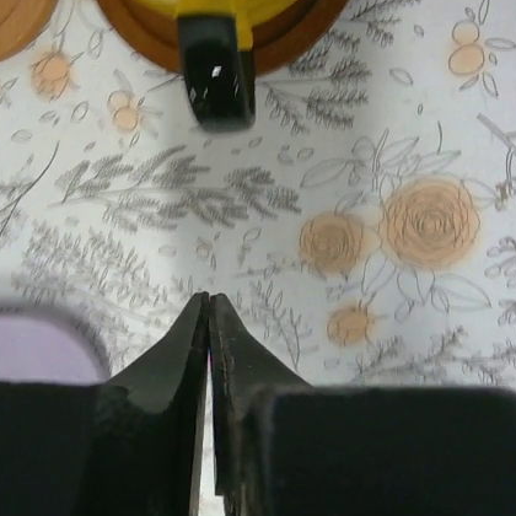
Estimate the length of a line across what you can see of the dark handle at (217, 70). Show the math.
True span ≈ 2.8 cm
Opposite edges: (213, 16), (222, 131)
Span in pixels = √((222 − 213)² + (131 − 16)²) = 115 px
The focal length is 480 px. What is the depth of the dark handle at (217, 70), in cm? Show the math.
Depth = focal length × true span ÷ span in pixels = 480 × 2.8 ÷ 115 = 11.7 cm
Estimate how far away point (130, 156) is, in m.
0.214
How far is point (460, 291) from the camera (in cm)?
20.6
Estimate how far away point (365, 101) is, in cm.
19.3
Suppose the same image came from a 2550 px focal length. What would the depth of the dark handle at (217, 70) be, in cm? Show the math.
Depth = focal length × true span ÷ span in pixels = 2550 × 2.8 ÷ 115 = 62.1 cm
